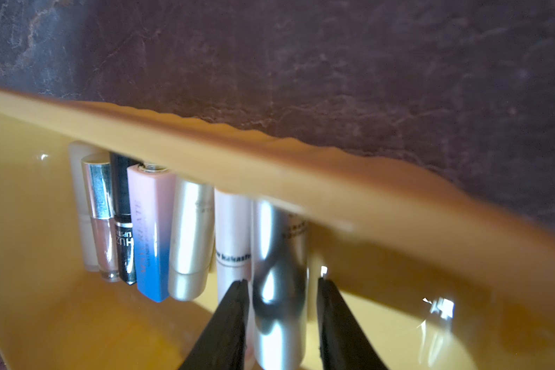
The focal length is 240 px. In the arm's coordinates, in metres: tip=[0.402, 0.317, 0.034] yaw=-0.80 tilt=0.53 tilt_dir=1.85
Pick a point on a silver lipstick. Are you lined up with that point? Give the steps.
Silver lipstick: at (278, 334)
Where the gripper would land: (280, 295)
Gap right in the picture ~ 0.002 m
Gap up in the picture ~ -0.011 m
Picture right, in the arm's axes = (cos(yaw), sin(yaw)) = (cos(-0.80), sin(-0.80)) = (0.697, -0.717)
Picture up, in the arm's axes = (-sin(yaw), cos(yaw)) = (0.717, 0.697)
Move = gap right * picture right + gap up * picture up = 0.002 * (0.697, -0.717) + (-0.011) * (0.717, 0.697) = (-0.006, -0.009) m
New position = tip + move = (0.402, 0.317) + (-0.006, -0.009) = (0.396, 0.308) m
Distance to move = sqrt((-0.006)**2 + (-0.009)**2) = 0.011 m
Lined up (within 0.02 m)? 0.011 < 0.02, so yes
